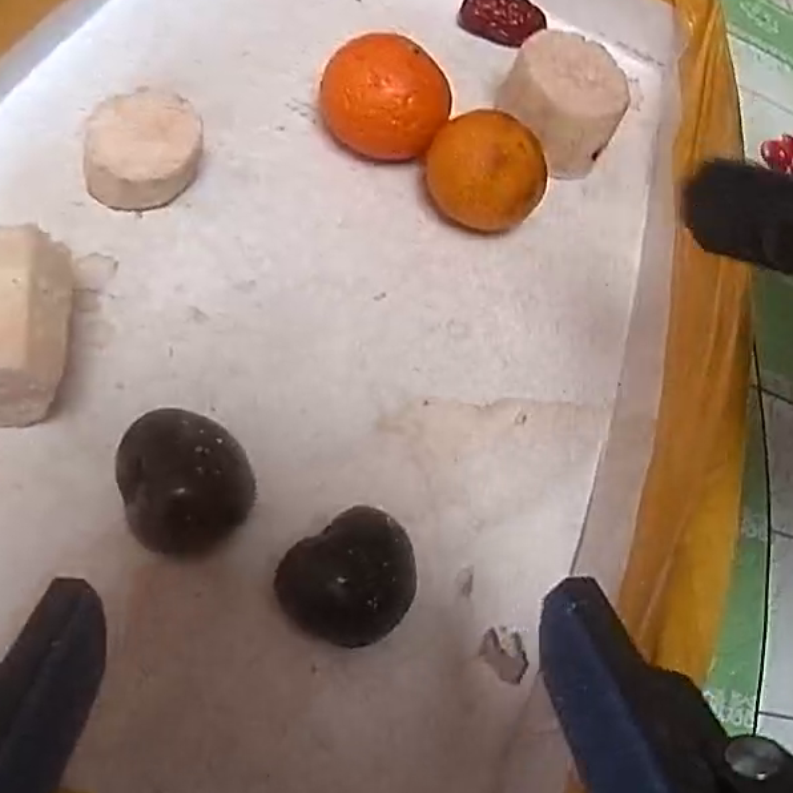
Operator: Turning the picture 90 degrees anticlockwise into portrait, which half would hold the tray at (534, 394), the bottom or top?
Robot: Top.
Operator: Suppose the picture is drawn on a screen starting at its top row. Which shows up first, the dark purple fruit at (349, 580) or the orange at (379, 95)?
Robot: The orange.
